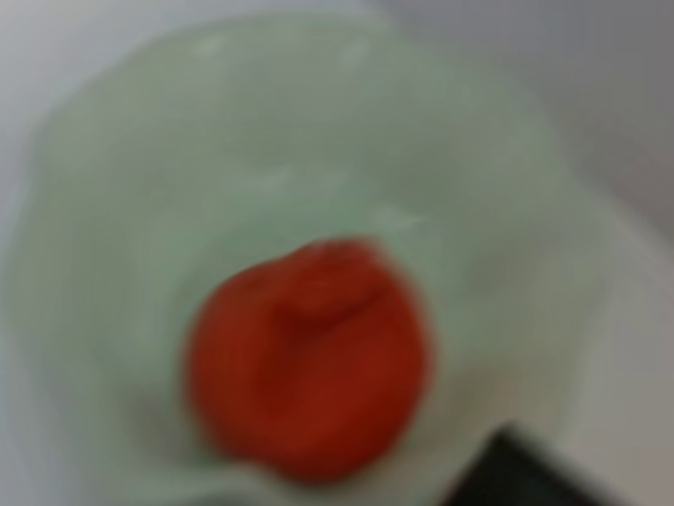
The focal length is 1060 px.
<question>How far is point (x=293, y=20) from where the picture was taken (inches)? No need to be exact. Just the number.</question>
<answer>17</answer>
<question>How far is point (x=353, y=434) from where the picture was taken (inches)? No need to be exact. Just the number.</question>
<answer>14</answer>
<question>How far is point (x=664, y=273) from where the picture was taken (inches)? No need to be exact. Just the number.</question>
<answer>18</answer>
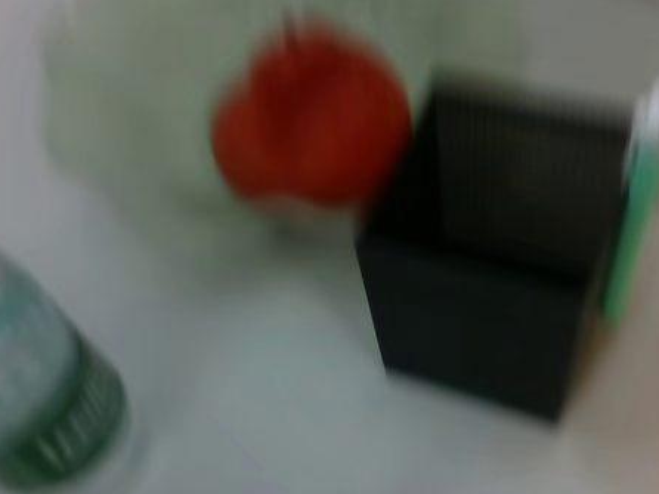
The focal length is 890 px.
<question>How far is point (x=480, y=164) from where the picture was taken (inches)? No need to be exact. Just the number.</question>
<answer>12</answer>
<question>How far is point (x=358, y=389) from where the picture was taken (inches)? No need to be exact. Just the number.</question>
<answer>13</answer>
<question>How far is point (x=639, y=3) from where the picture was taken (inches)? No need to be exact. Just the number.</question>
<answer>17</answer>
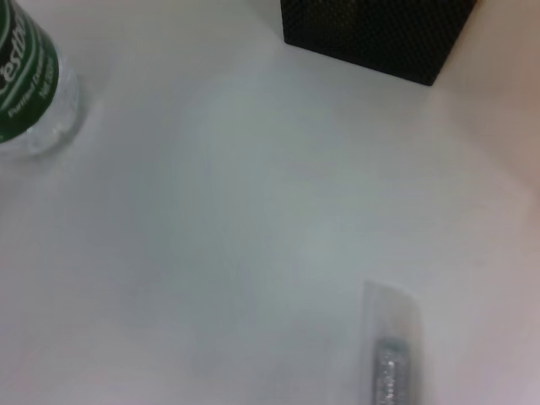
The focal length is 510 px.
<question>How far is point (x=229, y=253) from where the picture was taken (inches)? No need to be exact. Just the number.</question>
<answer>9</answer>
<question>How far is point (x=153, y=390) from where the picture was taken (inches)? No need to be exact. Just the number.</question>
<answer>8</answer>
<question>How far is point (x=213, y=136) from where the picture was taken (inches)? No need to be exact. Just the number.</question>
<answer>9</answer>
